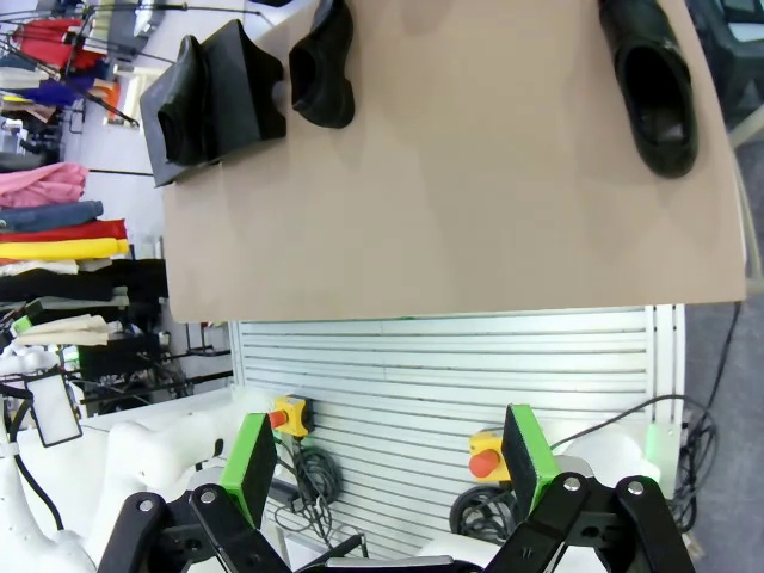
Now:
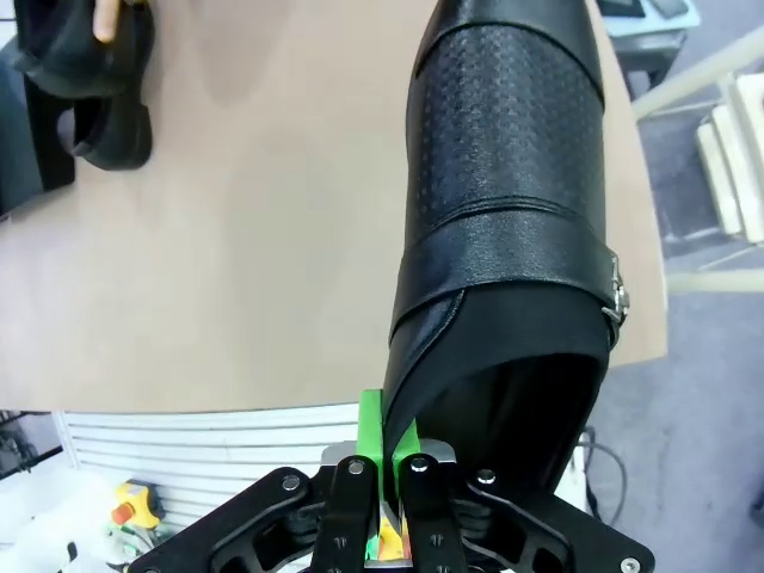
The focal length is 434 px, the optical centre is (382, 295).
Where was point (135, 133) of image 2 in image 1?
[342, 98]
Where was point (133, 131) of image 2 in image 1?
[340, 97]
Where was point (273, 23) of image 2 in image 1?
[447, 22]
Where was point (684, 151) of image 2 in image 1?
out of view
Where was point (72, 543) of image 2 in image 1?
[220, 440]
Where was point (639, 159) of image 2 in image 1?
[722, 129]
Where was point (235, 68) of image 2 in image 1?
[420, 55]
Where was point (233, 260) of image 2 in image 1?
[414, 197]
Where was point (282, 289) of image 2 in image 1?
[449, 219]
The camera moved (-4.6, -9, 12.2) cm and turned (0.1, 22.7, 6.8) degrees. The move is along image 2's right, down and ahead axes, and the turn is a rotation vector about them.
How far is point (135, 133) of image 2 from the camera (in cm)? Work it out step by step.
In image 1: (342, 98)
Lens distortion: too large to triangulate
Estimated depth ≈ 41.0 cm
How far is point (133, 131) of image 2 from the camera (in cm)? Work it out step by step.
In image 1: (340, 97)
Lens distortion: too large to triangulate
Estimated depth ≈ 40.6 cm
